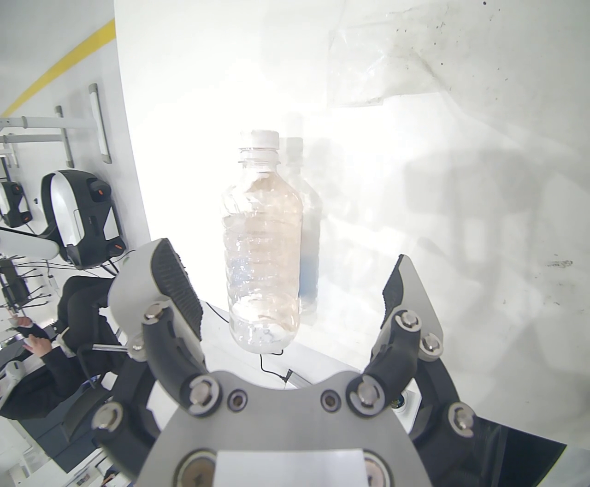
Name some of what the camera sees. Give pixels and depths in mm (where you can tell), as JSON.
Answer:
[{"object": "white table", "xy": [461, 231], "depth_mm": 140}, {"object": "clear plastic bottle", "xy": [262, 248]}]

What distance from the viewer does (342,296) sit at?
20.1 centimetres

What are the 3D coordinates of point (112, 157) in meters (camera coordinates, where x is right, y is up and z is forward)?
(-1.136, 0.564, 1.372)

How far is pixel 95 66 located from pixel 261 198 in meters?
1.840

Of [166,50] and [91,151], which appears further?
[91,151]

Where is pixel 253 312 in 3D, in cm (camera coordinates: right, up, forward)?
(-2.8, -5.6, 18.1)

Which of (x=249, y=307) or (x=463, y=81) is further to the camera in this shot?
(x=249, y=307)

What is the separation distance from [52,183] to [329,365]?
2028 millimetres

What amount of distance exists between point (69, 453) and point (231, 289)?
4786 mm

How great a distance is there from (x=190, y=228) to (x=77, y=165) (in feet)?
7.161

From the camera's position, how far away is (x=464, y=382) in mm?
169

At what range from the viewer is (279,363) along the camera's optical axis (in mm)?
1237

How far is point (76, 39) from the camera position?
120.5 cm

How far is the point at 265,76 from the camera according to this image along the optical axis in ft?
0.561

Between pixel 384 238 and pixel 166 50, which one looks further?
pixel 166 50

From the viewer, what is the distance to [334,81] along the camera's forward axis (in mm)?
149

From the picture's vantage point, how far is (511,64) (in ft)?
0.334

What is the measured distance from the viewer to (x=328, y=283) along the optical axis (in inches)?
8.01
